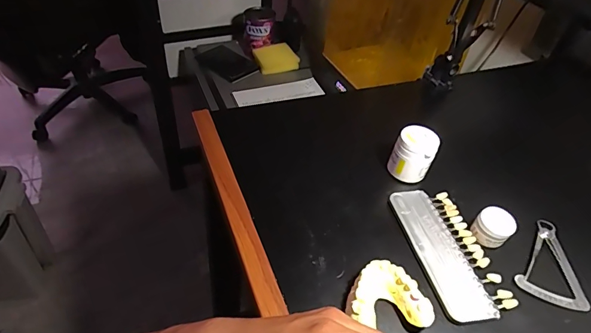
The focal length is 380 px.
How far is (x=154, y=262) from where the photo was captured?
1.215m

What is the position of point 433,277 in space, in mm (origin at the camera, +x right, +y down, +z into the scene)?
(126, 103, 366)

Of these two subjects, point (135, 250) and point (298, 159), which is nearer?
point (298, 159)

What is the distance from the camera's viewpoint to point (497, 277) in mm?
374

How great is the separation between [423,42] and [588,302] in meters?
0.636

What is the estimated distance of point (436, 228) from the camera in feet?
1.355

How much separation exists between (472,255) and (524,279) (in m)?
0.049

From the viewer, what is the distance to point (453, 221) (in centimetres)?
42.2

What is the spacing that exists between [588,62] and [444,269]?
0.554 meters

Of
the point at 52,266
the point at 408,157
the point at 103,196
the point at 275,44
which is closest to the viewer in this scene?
the point at 408,157

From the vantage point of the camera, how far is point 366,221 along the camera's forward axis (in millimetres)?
417

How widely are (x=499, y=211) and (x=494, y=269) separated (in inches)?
2.35

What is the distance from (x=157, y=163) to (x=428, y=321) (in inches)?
59.43

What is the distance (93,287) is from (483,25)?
1243 mm

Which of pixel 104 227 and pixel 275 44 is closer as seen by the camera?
pixel 275 44

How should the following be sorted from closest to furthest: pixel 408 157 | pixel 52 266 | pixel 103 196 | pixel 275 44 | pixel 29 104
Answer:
pixel 408 157 → pixel 275 44 → pixel 52 266 → pixel 103 196 → pixel 29 104

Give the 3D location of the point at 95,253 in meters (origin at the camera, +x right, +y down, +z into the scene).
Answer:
(-0.669, 0.290, 1.206)

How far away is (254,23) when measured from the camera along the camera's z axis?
0.988 metres

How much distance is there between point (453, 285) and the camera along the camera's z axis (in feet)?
1.186

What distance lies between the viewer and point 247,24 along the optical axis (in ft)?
3.246

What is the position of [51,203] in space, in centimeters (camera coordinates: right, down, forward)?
(-90.8, 13.6, 133.2)

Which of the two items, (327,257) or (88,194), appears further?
(88,194)

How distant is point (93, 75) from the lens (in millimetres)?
1758
